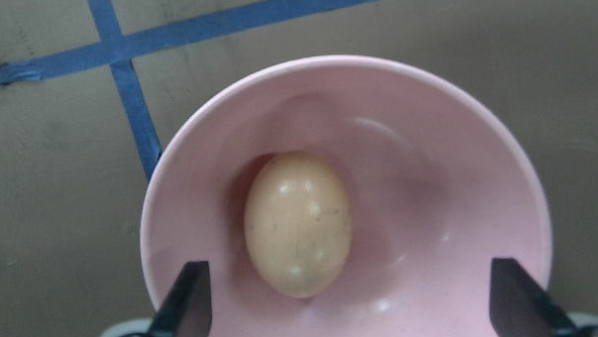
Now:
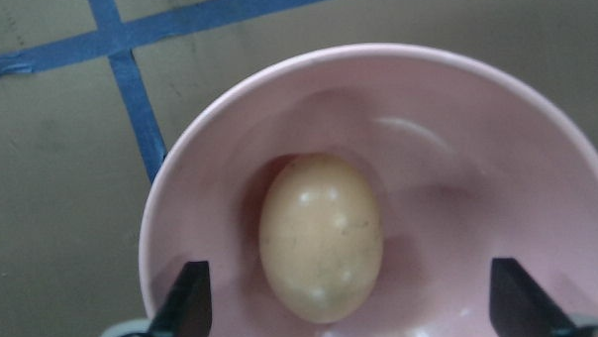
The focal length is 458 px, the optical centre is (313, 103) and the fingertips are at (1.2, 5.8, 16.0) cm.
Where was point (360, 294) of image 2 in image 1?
[333, 271]
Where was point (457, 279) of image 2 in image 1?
[416, 257]
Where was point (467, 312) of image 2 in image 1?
[424, 286]
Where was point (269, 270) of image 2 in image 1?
[253, 252]
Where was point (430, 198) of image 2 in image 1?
[393, 188]
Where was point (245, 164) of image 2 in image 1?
[231, 160]
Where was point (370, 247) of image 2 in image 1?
[340, 231]
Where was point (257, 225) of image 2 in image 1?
[243, 214]
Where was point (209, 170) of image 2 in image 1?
[201, 165]
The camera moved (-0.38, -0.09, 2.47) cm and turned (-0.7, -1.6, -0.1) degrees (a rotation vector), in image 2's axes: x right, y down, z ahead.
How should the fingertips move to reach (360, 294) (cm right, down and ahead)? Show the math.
Match in image 1: (333, 271)
Lens distortion: small
Without the rotation = (333, 271) rotated by (0.7, 1.6, 0.1) degrees = (345, 265)
Shift in y = 265 − 294 = -29 px
Pixels from centre = 265 − 103 = 162 px
Depth = (focal length × move down − pixels from centre × move ahead) ÷ shift = (458 × (-0.09) − 162 × 2.47) ÷ (-29) = (-41.22 − 400.14) ÷ (-29) = -441.36 ÷ (-29) = 15.2 cm
Right of the camera = (x − centre x) × depth ÷ focal length = (360 − 313) × 15.2 ÷ 458 = 1.6 cm
Down from the camera = (y − centre y) × depth ÷ focal length = (294 − 103) × 15.2 ÷ 458 = 6.3 cm
Offset = (right, down, depth) − fingertips = (1.6, 6.3, 15.2) − (1.2, 5.8, 16.0) = (0.4, 0.5, -0.8) cm
If I closed now, would that point be between the fingertips? yes
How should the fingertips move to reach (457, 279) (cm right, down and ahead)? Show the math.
Match in image 1: (416, 257)
Lens distortion: small
Without the rotation = (416, 257) rotated by (0.7, 1.6, 0.1) degrees = (429, 252)
Shift in x = 429 − 457 = -28 px
Pixels from centre = 429 − 313 = 116 px
Depth = (focal length × move right − pixels from centre × move ahead) ÷ shift = (458 × (-0.38) − 116 × 2.47) ÷ (-28) = (-174.04 − 286.52) ÷ (-28) = -460.56 ÷ (-28) = 16.4 cm
Right of the camera = (x − centre x) × depth ÷ focal length = (457 − 313) × 16.4 ÷ 458 = 5.2 cm
Down from the camera = (y − centre y) × depth ÷ focal length = (279 − 103) × 16.4 ÷ 458 = 6.3 cm
Offset = (right, down, depth) − fingertips = (5.2, 6.3, 16.4) − (1.2, 5.8, 16.0) = (4.0, 0.5, 0.4) cm
If I closed now, would that point be between the fingertips? maybe
